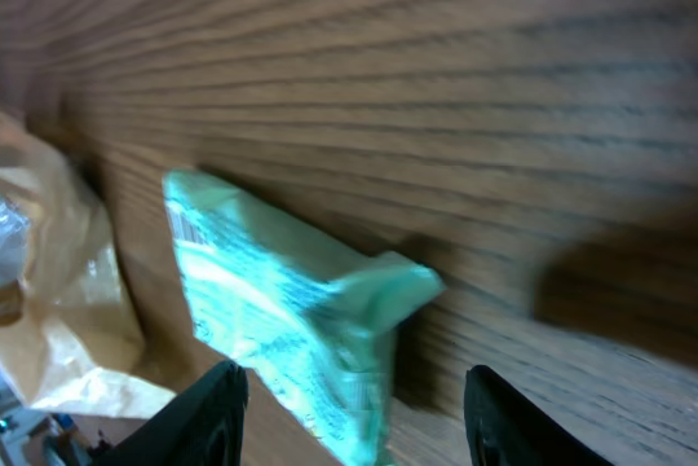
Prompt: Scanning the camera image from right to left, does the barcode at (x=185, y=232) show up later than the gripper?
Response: yes

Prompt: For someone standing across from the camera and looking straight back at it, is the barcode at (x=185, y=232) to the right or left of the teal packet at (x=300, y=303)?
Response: right

